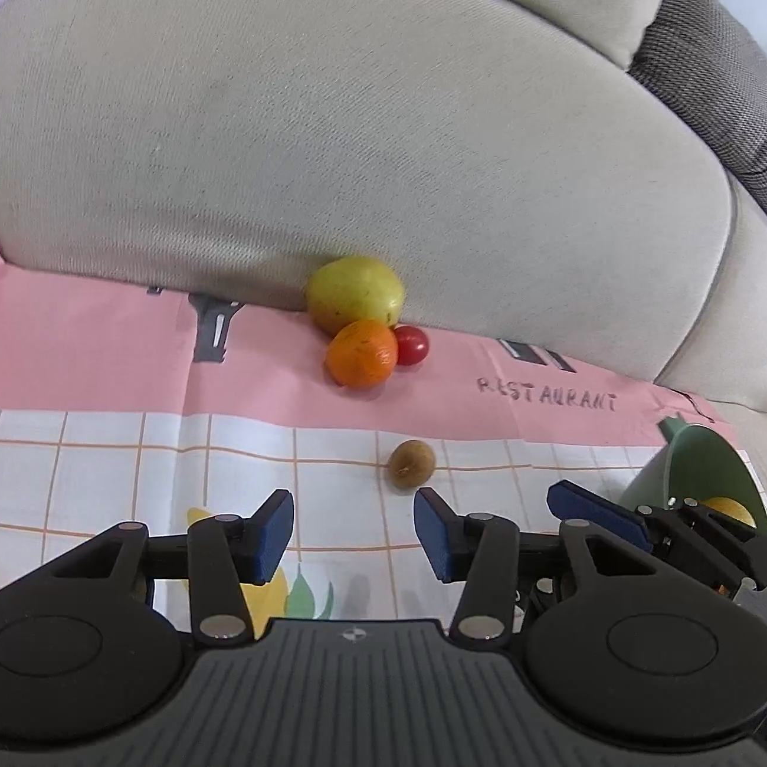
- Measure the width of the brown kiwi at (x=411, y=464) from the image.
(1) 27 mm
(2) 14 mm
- 1
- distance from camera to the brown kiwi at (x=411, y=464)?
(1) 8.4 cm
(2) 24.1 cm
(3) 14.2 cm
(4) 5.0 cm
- 2
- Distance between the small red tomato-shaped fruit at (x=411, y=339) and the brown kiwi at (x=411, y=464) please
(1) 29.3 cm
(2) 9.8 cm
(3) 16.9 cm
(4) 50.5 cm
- 2
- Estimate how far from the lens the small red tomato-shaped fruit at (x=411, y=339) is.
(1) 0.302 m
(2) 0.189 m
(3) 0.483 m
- 1
